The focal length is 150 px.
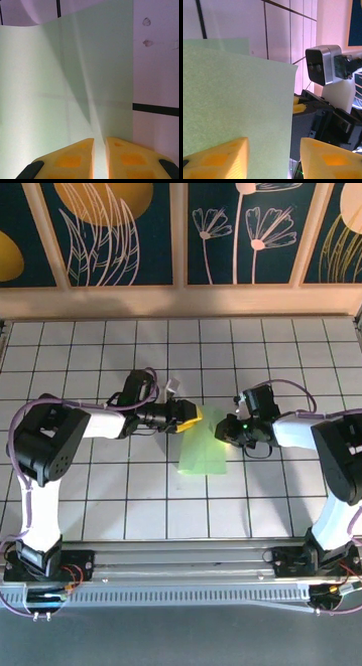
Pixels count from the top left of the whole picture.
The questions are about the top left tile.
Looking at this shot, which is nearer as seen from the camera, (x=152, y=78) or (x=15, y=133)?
(x=152, y=78)

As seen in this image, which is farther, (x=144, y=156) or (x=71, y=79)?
(x=71, y=79)

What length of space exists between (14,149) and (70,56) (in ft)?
0.56

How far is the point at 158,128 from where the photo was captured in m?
0.07

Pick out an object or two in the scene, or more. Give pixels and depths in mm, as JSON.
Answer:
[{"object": "paper", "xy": [34, 82], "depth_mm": 142}]

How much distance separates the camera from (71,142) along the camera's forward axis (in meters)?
0.12

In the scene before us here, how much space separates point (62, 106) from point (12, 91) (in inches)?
3.64

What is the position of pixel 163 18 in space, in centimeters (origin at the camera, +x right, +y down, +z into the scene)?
(3.2, -3.1, 6.2)

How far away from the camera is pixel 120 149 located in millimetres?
72

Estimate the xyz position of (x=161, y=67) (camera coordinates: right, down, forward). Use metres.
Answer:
(0.033, -0.010, 0.066)

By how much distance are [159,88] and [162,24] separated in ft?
0.09

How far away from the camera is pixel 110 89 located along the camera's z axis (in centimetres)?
8.6

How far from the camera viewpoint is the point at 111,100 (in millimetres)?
87

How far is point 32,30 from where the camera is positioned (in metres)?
0.13

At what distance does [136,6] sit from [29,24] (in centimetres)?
10.0

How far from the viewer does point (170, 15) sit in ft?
0.20

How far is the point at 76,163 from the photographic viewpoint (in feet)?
0.23

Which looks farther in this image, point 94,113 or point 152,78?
point 94,113
